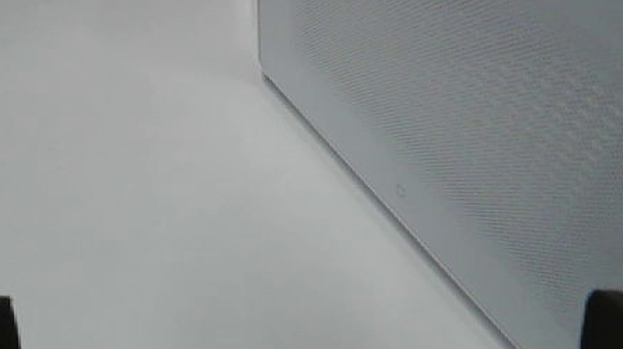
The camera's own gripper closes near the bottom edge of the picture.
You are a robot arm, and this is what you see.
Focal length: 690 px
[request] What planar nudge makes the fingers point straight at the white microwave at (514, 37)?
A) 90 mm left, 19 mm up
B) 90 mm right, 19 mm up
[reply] B
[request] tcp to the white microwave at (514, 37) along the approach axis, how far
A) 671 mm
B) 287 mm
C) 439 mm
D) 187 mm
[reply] D
